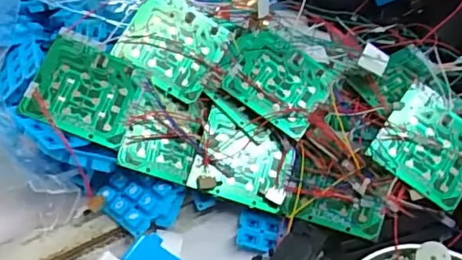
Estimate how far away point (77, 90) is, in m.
0.381
